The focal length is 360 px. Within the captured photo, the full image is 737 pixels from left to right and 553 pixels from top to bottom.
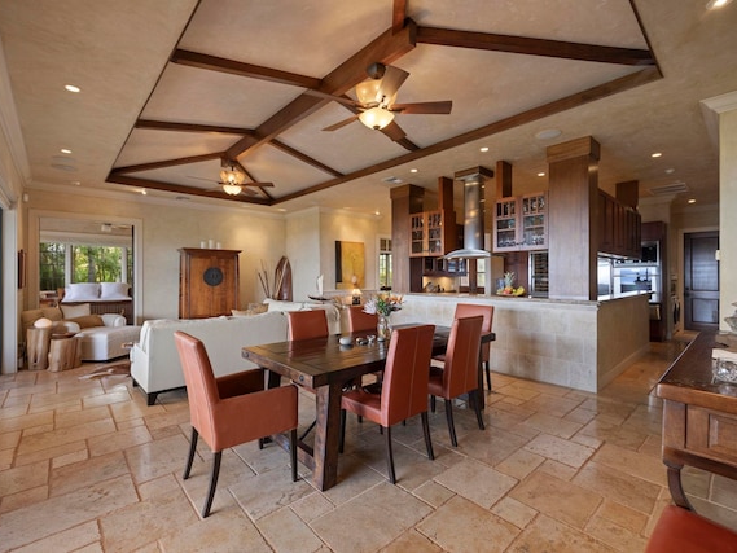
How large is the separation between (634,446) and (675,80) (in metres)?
2.89

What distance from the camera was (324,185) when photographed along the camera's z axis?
6514 millimetres

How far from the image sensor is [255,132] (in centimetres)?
457

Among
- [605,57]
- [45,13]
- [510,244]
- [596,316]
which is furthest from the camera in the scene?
[510,244]

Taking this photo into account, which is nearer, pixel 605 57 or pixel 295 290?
pixel 605 57

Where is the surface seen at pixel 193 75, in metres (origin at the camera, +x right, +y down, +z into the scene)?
(-1.57, -1.81, 3.24)

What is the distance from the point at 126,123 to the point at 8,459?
10.0 ft

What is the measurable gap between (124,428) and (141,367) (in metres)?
0.86

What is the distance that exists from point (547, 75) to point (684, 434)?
9.77ft

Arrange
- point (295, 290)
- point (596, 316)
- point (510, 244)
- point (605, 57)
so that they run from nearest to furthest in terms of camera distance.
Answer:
point (605, 57)
point (596, 316)
point (510, 244)
point (295, 290)

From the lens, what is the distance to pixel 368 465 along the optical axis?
8.07 feet

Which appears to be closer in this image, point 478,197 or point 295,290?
point 478,197

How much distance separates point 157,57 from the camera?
2.55 metres

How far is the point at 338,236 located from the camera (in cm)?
851

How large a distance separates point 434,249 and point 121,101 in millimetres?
4302

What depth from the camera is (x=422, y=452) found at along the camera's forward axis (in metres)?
2.62

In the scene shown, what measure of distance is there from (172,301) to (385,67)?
659 centimetres

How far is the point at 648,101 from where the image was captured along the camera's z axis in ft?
10.3

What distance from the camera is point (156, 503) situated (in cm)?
207

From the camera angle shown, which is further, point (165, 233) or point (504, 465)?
point (165, 233)

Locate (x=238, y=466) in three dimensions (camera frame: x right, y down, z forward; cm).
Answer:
(-89, 130, 246)

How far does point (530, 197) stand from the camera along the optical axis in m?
4.52

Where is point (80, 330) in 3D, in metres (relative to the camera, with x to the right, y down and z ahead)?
(-4.43, 0.84, 5.57)
